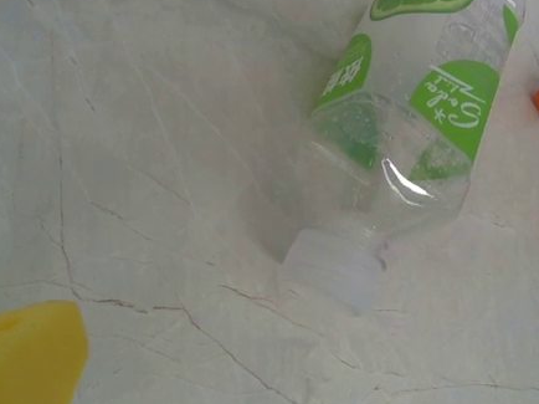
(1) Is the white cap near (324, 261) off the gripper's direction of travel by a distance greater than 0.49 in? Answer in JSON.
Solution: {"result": true}
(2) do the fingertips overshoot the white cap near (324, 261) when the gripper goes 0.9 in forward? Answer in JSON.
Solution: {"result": false}
